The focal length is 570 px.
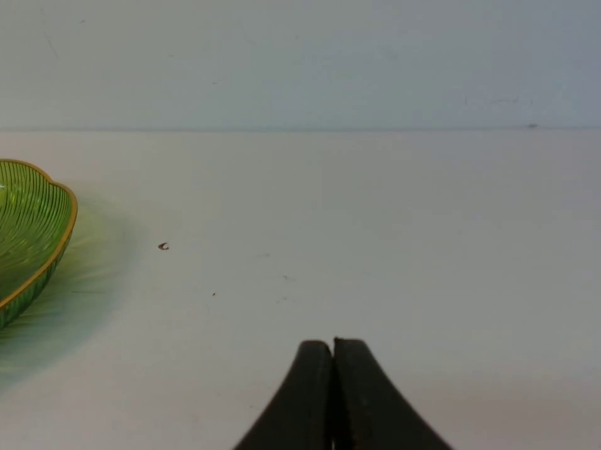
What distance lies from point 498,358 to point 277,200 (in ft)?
0.725

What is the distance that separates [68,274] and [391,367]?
0.236m

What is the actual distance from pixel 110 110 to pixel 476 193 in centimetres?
37.7

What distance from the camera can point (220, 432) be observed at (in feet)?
0.951

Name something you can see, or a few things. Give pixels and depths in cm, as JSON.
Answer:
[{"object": "plate", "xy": [25, 213], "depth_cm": 43.7}]

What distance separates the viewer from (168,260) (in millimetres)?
409

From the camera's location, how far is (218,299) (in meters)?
0.372

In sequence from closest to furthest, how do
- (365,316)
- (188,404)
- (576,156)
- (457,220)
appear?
(188,404) < (365,316) < (457,220) < (576,156)

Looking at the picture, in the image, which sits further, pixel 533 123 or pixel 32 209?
pixel 533 123

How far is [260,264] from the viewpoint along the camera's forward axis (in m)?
0.399

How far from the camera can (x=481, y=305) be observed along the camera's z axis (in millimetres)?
353

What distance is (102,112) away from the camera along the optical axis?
1.961 feet

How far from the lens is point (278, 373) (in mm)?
318

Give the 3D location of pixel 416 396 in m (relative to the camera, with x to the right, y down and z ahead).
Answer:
(0.062, 0.092, 0.300)

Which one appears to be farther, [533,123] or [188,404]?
[533,123]

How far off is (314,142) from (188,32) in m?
0.155

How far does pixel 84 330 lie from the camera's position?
358 millimetres

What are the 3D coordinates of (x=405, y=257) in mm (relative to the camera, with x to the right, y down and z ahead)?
(74, 23, 396)
